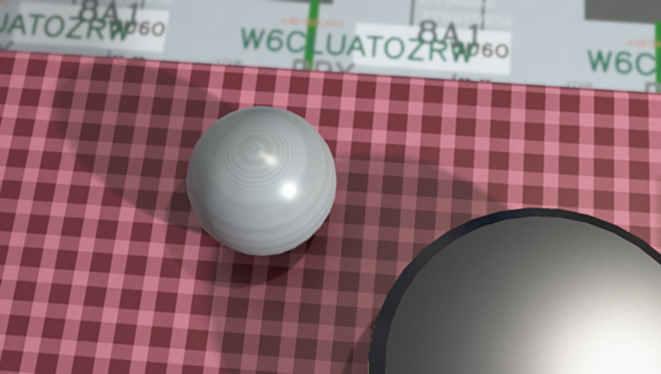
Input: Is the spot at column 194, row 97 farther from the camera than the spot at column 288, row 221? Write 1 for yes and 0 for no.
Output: 1
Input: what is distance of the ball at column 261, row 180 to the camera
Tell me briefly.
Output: 295 mm or so.
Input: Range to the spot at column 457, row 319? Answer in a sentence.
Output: The camera is 283 mm from the spot at column 457, row 319.
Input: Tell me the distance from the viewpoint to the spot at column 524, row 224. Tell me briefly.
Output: Around 291 mm.
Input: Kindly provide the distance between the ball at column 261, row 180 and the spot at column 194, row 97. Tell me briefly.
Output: Close to 62 mm.
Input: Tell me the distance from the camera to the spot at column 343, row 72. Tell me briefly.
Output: Estimated at 350 mm.
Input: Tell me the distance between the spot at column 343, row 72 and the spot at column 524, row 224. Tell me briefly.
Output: It comes to 86 mm.
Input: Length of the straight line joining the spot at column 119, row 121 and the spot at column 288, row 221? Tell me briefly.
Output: It's about 74 mm.
